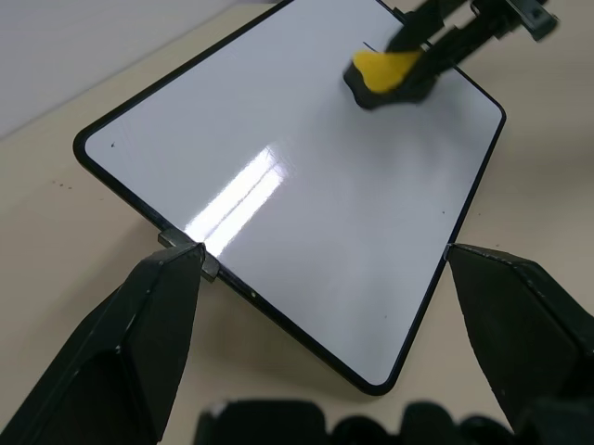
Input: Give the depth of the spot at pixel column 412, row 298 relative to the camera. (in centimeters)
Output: roughly 20.9 centimeters
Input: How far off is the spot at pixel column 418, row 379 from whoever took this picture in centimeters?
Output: roughly 18.8 centimeters
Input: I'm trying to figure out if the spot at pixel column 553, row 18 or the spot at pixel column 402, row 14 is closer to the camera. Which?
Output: the spot at pixel column 553, row 18
